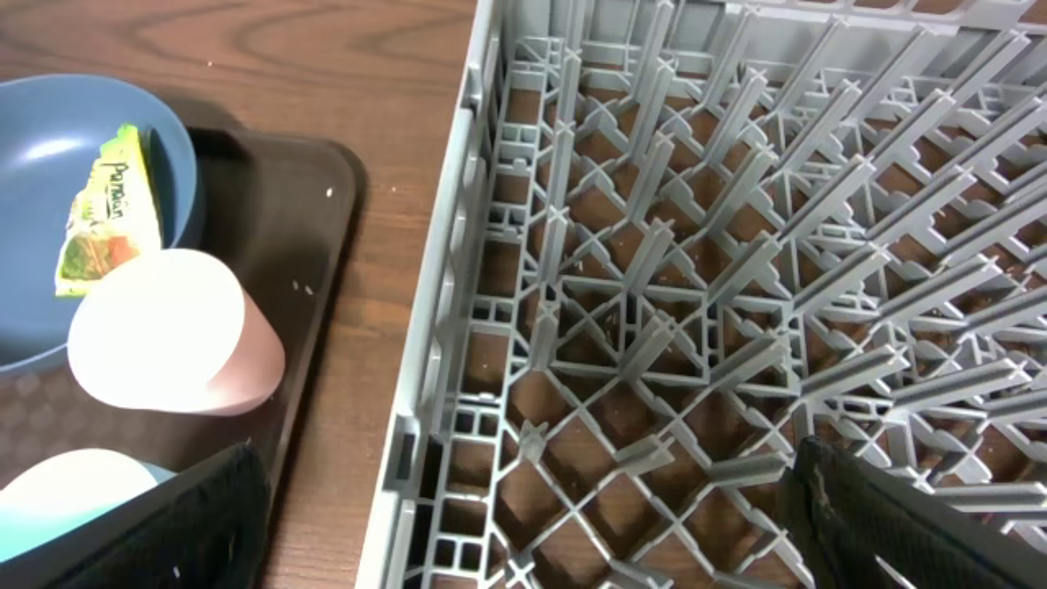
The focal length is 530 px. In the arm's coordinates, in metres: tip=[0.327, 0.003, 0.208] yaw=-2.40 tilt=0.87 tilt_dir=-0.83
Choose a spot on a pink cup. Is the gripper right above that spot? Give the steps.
Pink cup: at (175, 350)
Spot straight below the gripper: (515, 523)
Error right in the image ≈ -0.153 m
Error up in the image ≈ 0.065 m
Image right, in the arm's axes = (cos(yaw), sin(yaw)) = (cos(-2.40), sin(-2.40)) = (-0.737, -0.675)
Image up, in the arm's axes = (-sin(yaw), cos(yaw)) = (0.675, -0.737)
Move = error right · image right + error up · image up = -0.153 · (-0.737, -0.675) + 0.065 · (0.675, -0.737) = (0.157, 0.055) m
New position = tip + move = (0.327, 0.003) + (0.157, 0.055) = (0.484, 0.058) m
Distance to move = √(0.157² + 0.055²) = 0.166 m
Lined up (within 0.02 m)? 0.166 ≥ 0.02, so no
